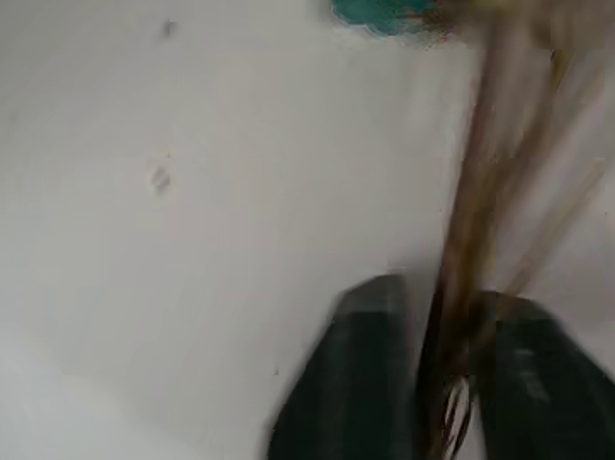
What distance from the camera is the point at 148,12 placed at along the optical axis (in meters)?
0.118

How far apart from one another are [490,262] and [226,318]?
44 mm

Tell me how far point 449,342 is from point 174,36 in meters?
0.069

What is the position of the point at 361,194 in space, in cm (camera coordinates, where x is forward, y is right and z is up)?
(11.2, 0.9, 0.6)

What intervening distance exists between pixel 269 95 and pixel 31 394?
0.064 metres

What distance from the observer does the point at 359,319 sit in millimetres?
82

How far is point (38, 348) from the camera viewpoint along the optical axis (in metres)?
0.116

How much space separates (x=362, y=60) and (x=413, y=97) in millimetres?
11

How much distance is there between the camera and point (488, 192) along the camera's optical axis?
0.097 metres

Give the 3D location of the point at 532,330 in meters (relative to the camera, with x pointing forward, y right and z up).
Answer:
(0.082, 0.028, -0.013)

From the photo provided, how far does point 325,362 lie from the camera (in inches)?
3.01

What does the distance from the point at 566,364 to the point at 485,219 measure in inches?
1.05

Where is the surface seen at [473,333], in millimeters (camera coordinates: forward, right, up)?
(91, 23, -14)

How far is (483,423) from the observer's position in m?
0.084

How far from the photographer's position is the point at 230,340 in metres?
0.111

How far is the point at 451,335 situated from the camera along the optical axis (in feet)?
0.305

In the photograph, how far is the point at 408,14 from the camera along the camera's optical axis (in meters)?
0.097

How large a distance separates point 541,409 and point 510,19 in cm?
5.7
